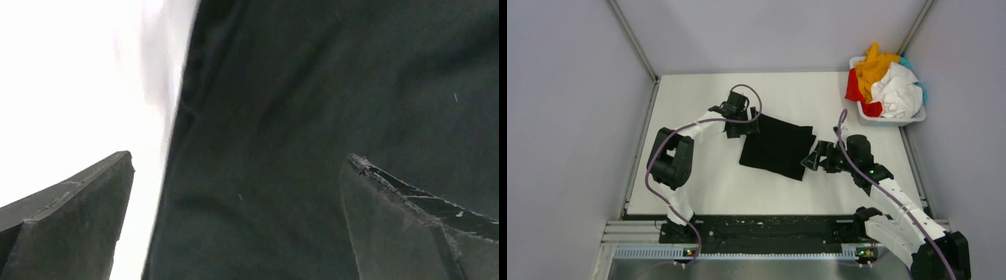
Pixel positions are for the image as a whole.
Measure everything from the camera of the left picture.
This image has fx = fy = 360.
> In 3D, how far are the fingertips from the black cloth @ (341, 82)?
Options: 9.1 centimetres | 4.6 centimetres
9.1 centimetres
